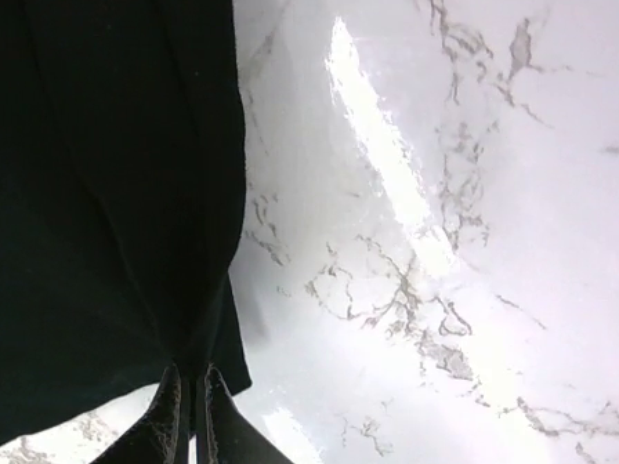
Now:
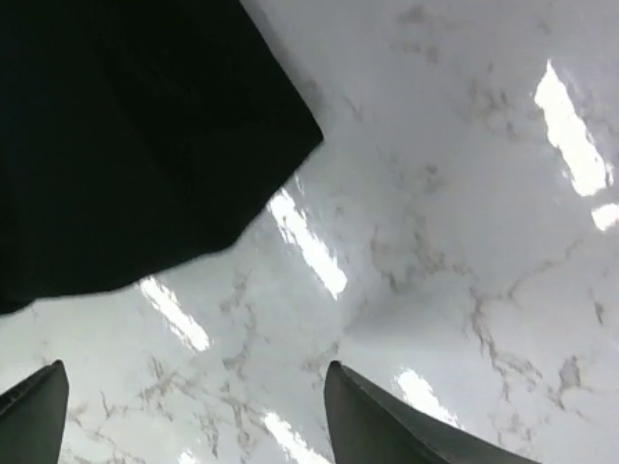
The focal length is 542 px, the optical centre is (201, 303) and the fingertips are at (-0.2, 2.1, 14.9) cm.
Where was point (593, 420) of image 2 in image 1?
[544, 117]
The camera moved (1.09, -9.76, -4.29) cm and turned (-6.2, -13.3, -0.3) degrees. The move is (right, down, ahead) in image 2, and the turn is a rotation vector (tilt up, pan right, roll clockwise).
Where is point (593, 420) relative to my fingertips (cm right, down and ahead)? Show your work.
In image 1: (544, 117)
Lens distortion: small
Corrected for the turn = (544, 117) rotated by (6.2, 13.3, 0.3) degrees = (783, 2)
Shift in y = 2 - 420 = -418 px
Pixels from centre = 2 - 303 = -301 px
Depth = (focal length * move down - pixels from centre * move ahead) / shift = (542 * (-9.76) - (-301) * (-4.29)) / (-418) = (-5289.92 - 1291.29) / (-418) = -6581.21 / (-418) = 15.7 cm
Right of the camera = (x - centre x) * depth / focal length = (593 - 201) * 15.7 / 542 = 11.4 cm
Down from the camera = (y - centre y) * depth / focal length = (420 - 303) * 15.7 / 542 = 3.4 cm
From the fingertips = (right, down, depth) - fingertips = (11.4, 3.4, 15.7) - (-0.2, 2.1, 14.9) = (11.6, 1.3, 0.8) cm
Between the fingers? no
